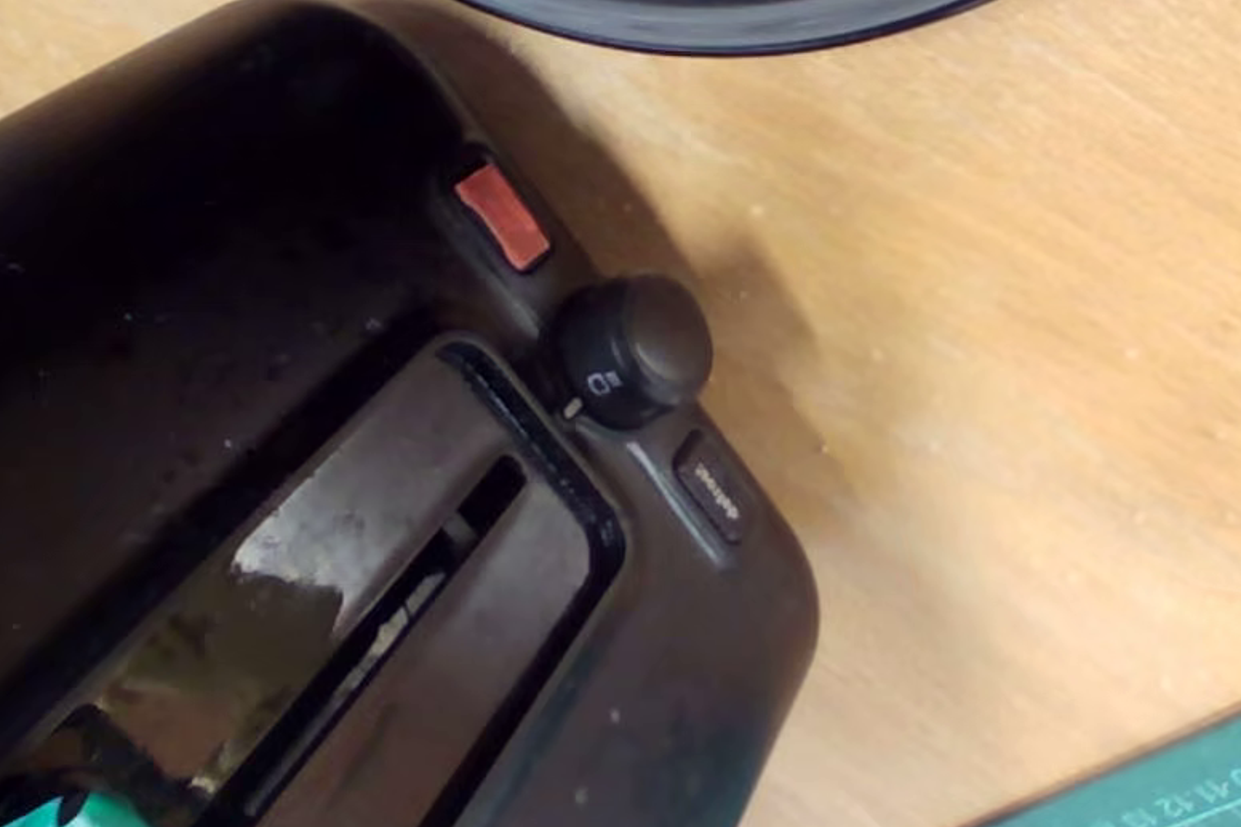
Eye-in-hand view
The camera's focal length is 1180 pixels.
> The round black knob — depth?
28.3 centimetres
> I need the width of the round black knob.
3.8 centimetres
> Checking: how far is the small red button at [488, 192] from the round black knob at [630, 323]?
4.8 centimetres
